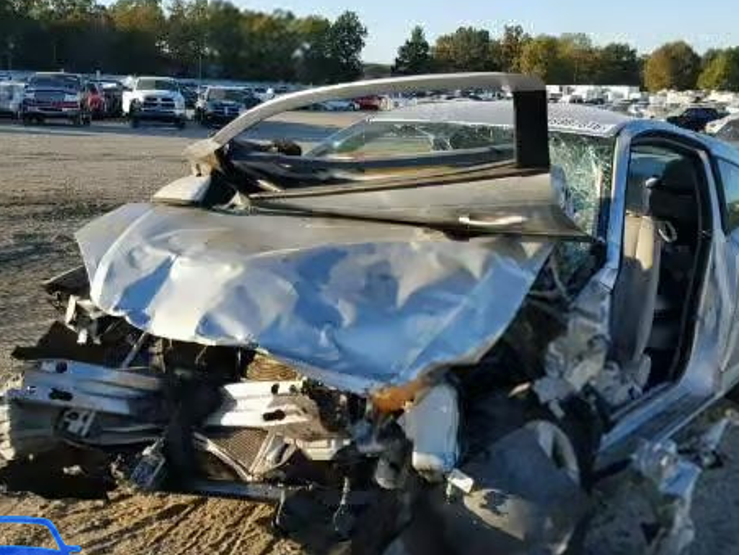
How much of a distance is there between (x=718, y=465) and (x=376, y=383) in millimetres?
1547

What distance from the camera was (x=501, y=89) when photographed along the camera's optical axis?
4.04 m

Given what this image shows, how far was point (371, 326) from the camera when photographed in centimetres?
359

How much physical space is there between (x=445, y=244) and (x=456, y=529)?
3.39 ft

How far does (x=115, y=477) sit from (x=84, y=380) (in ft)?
1.19

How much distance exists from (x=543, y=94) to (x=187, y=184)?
1.83m

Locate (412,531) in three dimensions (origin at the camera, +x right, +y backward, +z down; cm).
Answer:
(14, -353, 83)

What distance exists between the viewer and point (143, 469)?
3.78 meters

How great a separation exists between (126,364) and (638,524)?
2169 mm

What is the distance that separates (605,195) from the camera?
454 centimetres

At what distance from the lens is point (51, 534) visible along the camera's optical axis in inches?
167

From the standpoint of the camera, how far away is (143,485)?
3.76 meters

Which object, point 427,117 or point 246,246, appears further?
point 427,117

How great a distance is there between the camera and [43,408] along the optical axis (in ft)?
12.8

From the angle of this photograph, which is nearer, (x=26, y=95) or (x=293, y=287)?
(x=293, y=287)

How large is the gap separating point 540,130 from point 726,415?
2711 millimetres

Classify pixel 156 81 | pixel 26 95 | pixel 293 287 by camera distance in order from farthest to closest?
1. pixel 156 81
2. pixel 26 95
3. pixel 293 287

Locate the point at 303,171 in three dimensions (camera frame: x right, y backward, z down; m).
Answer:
(-0.31, -5.13, -0.50)

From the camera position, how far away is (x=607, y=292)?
4109 millimetres

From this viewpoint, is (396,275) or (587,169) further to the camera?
(587,169)

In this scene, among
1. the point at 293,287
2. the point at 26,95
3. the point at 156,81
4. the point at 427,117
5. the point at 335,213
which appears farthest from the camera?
the point at 156,81

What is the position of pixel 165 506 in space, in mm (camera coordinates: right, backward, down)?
(-851, -4570, 958)

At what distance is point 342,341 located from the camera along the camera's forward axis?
3.54 m
